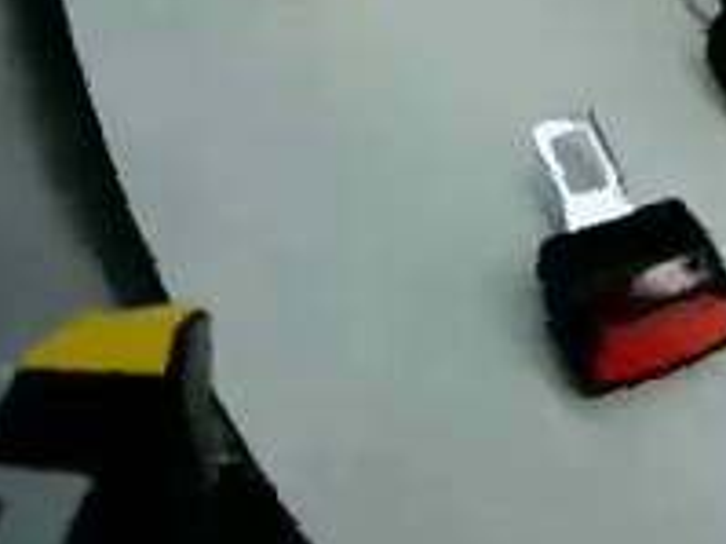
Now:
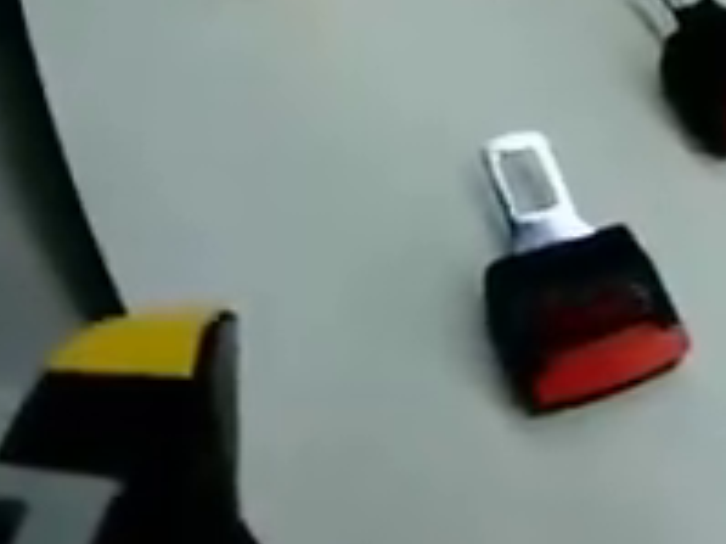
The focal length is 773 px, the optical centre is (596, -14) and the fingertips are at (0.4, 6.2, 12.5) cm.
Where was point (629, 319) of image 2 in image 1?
[686, 294]
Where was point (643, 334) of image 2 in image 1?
[701, 309]
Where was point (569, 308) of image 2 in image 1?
[625, 286]
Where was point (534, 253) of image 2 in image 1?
[587, 231]
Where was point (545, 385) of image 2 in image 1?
[602, 364]
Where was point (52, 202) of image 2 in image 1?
[98, 199]
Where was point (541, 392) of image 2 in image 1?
[598, 371]
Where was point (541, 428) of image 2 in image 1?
[598, 409]
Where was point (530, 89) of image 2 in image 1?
[578, 76]
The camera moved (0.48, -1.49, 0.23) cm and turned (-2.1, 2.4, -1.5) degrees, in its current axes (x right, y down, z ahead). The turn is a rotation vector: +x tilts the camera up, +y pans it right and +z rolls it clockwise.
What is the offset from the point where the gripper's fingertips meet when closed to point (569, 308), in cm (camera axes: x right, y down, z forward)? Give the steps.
Same point in image 1: (625, 286)
Lens distortion: too large to triangulate
Estimated depth ~ 20.0 cm
Right of the camera ~ -0.8 cm
Down from the camera ~ 8.9 cm
Offset = (right, down, depth) - fingertips = (-0.8, 8.9, 20.0) - (0.4, 6.2, 12.5) = (-1.2, 2.7, 7.5) cm
Between the fingers? no
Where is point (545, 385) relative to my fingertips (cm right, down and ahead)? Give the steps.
Same point in image 1: (602, 364)
Lens distortion: too large to triangulate
Estimated depth ~ 19.0 cm
Right of the camera ~ -1.4 cm
Down from the camera ~ 10.8 cm
Offset = (right, down, depth) - fingertips = (-1.4, 10.8, 19.0) - (0.4, 6.2, 12.5) = (-1.8, 4.6, 6.5) cm
Between the fingers? no
